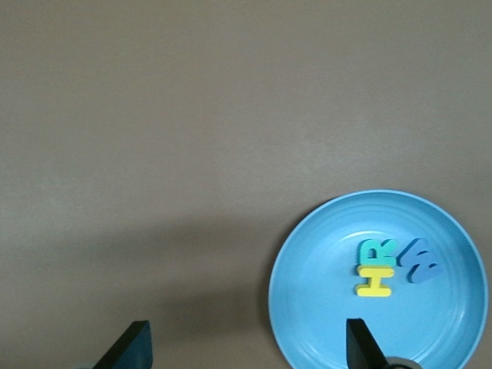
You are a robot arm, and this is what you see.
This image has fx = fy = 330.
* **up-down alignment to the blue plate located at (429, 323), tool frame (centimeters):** down: 7.2
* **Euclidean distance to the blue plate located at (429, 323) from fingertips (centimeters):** 22.7
